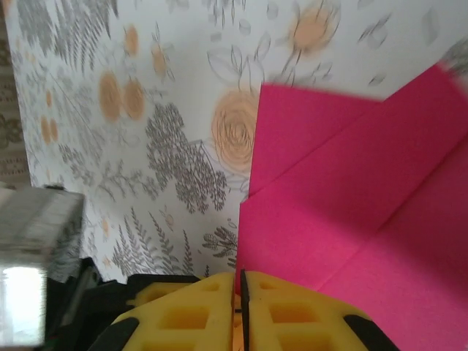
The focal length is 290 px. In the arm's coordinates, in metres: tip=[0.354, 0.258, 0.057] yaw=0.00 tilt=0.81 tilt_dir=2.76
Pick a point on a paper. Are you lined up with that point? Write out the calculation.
Paper: pixel (312, 221)
Going straight down, the gripper lands at: (306, 245)
Error right in the image ≈ 0.003 m
Error up in the image ≈ 0.011 m
Image right, in the arm's axes = (cos(yaw), sin(yaw)) = (cos(0.00), sin(0.00)) = (1.000, 0.000)
Image up, in the arm's axes = (-sin(yaw), cos(yaw)) = (0.000, 1.000)
Move = error right · image right + error up · image up = 0.003 · (1.000, 0.000) + 0.011 · (0.000, 1.000) = (0.003, 0.011) m
Target = tip + move = (0.354, 0.258) + (0.003, 0.011) = (0.357, 0.269) m
Length of the move = √(0.003² + 0.011²) = 0.011 m
Lined up (within 0.02 m)? 0.011 < 0.02, so yes
